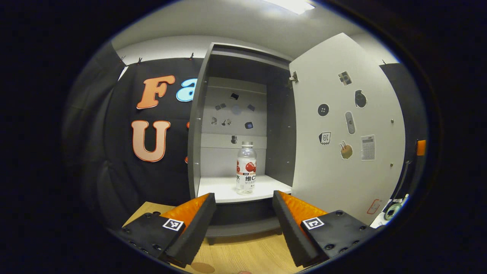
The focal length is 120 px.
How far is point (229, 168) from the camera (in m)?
0.601
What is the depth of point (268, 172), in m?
0.590
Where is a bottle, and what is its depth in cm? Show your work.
Pixel: (247, 155)
Edges: (236, 167), (256, 168)
Apparent size = √((256 - 236)² + (168 - 167)²) = 20 px
Real size ≈ 6.2 cm
Depth = focal length × real size / apparent size = 120 × 6.2 / 20 = 37.2 cm
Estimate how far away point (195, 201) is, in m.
0.114
